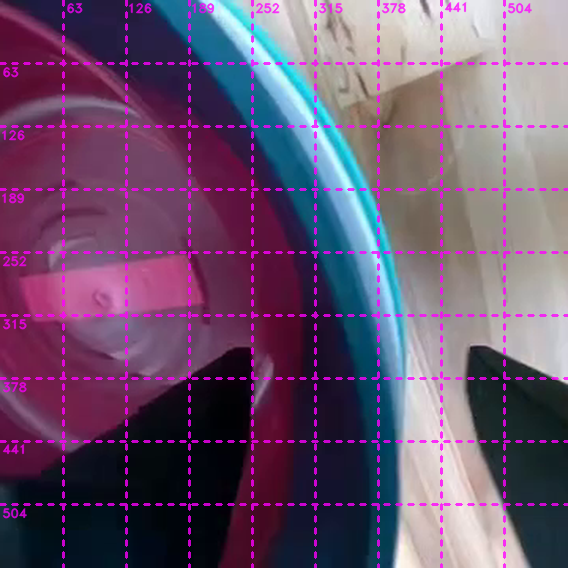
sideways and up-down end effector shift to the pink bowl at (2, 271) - left: 104 millimetres, up: 7 millimetres
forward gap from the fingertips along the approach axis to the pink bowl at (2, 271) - 46 millimetres
